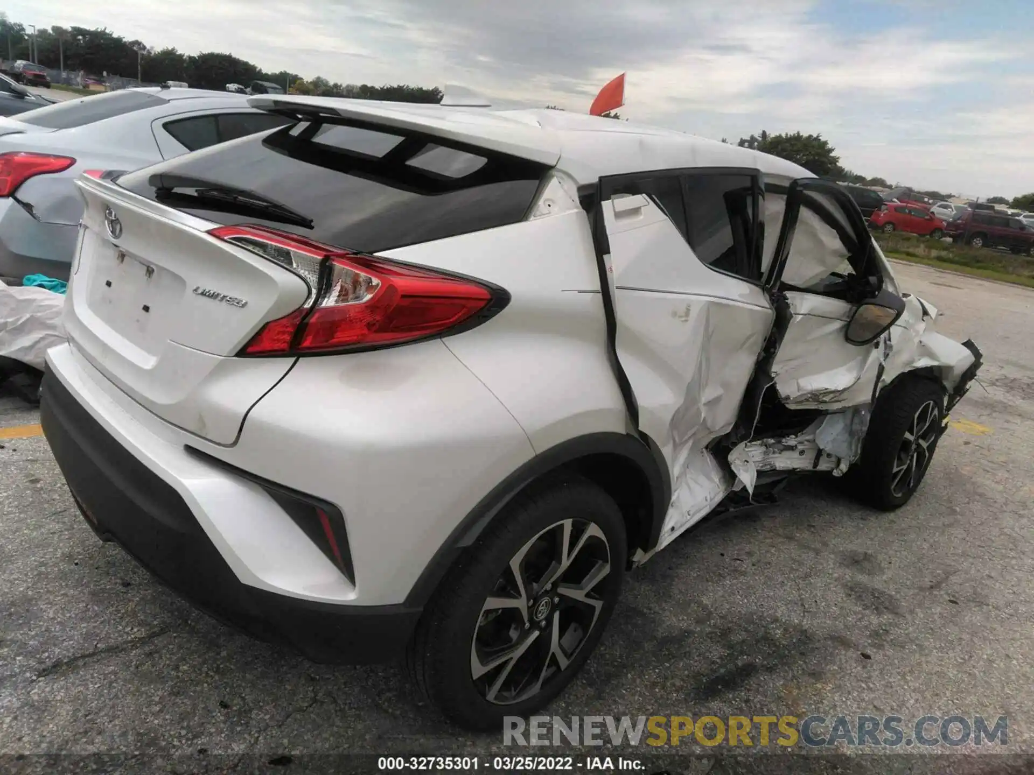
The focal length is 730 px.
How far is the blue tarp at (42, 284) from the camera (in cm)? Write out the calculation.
Edges: (23, 278), (66, 287)
Real size ≈ 26.2 cm
Size in pixels = √((66 − 23)² + (287 − 278)²) = 44 px
Depth = focal length × real size / size in pixels = 730 × 26.2 / 44 = 434.7 cm
